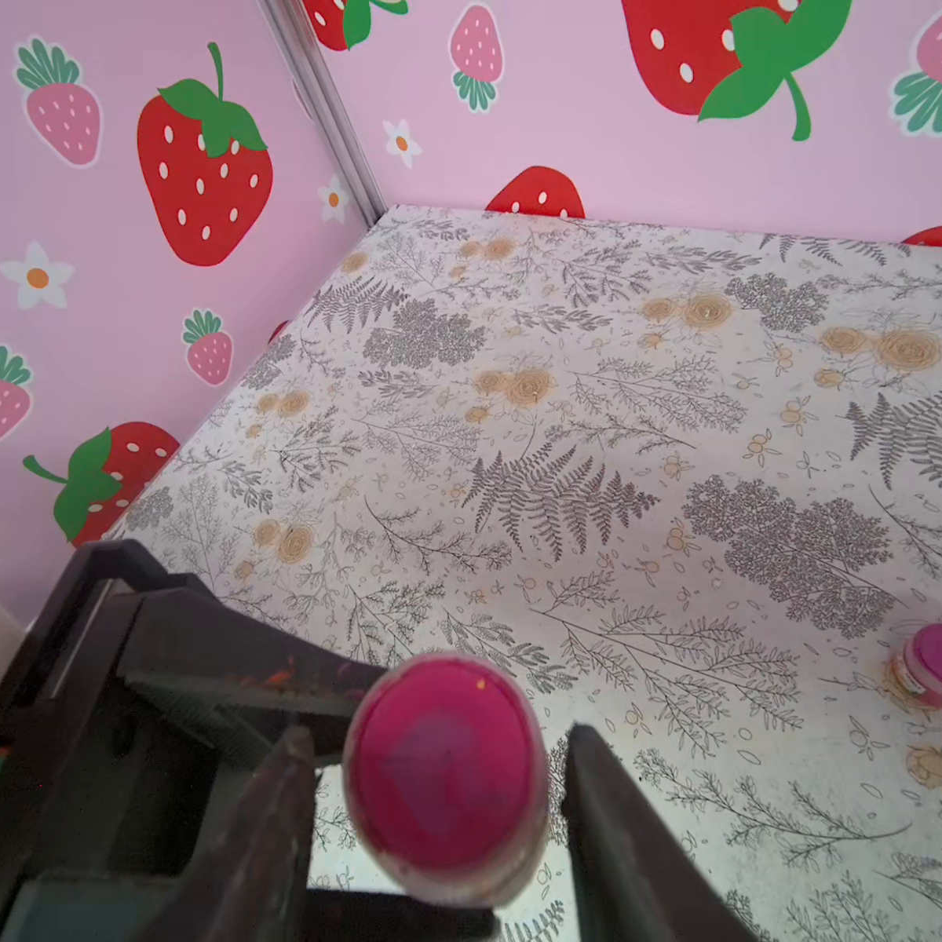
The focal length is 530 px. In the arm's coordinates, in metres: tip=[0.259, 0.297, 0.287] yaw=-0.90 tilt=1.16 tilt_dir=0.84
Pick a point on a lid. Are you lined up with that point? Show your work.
Lid: at (441, 747)
Where the gripper would land if lowered vertically: (438, 763)
Error right in the picture ≈ 0.006 m
Error up in the picture ≈ -0.001 m
Picture right, in the arm's axes = (cos(yaw), sin(yaw)) = (cos(-0.90), sin(-0.90)) = (0.622, -0.783)
Picture up, in the arm's axes = (-sin(yaw), cos(yaw)) = (0.783, 0.622)
Move = error right × picture right + error up × picture up = 0.006 × (0.622, -0.783) + (-0.001) × (0.783, 0.622) = (0.003, -0.005) m
Goal = tip + move = (0.259, 0.297) + (0.003, -0.005) = (0.262, 0.292) m
Distance to move = √(0.003² + (-0.005)²) = 0.006 m
Lined up (within 0.02 m)? 0.006 < 0.02, so yes
